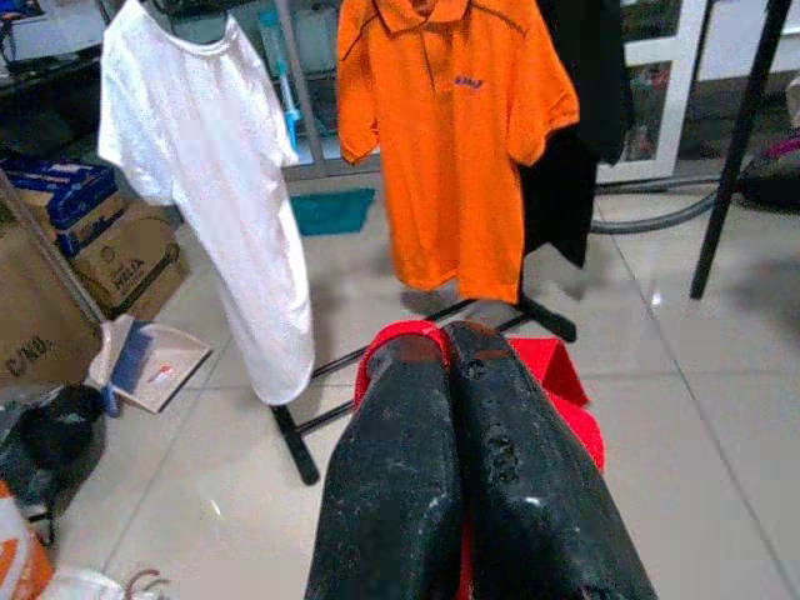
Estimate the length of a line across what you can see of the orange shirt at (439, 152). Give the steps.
Real span ≈ 38.7 cm
Edge pixels: (341, 152), (544, 152)
Span in the image = 544 − 341 = 203 px
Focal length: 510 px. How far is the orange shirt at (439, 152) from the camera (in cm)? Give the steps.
Depth = focal length × real span / span in the image = 510 × 38.7 / 203 = 97.2 cm
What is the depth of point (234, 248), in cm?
78.9
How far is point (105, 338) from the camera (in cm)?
118.4
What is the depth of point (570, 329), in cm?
112.1
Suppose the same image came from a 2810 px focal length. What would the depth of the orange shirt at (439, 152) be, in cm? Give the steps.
Depth = focal length × real span / span in the image = 2810 × 38.7 / 203 = 535.7 cm
